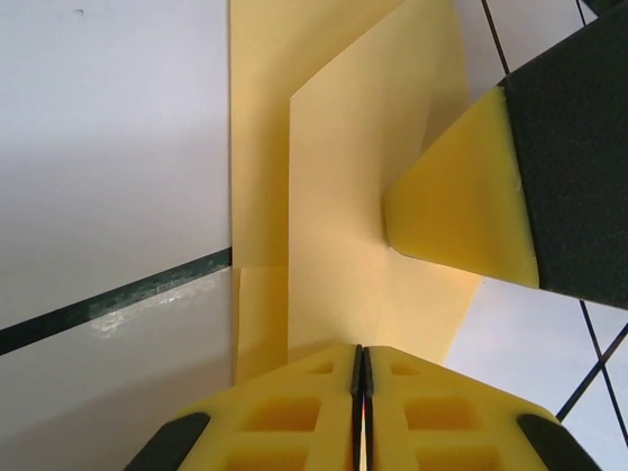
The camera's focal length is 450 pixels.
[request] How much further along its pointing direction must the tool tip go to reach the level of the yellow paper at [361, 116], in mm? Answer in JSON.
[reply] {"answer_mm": 59}
